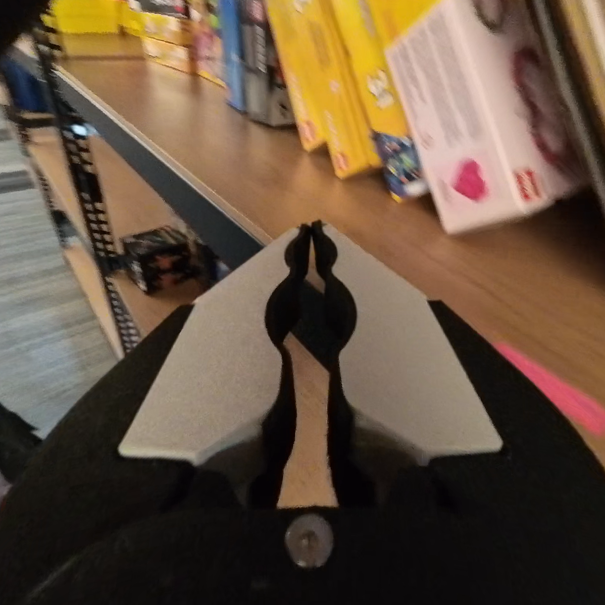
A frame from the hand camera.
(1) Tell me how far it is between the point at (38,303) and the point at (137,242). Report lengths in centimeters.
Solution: Somewhere around 132.7 centimeters.
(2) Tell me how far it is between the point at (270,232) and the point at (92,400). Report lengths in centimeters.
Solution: Somewhere around 21.4 centimeters.
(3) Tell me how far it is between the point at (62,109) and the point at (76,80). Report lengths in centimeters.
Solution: Somewhere around 29.7 centimeters.
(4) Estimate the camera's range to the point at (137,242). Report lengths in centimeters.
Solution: The camera is 101.5 centimeters from the point at (137,242).
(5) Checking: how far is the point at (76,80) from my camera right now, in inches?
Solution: Estimated at 25.7 inches.
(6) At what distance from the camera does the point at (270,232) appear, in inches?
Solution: Somewhere near 11.0 inches.
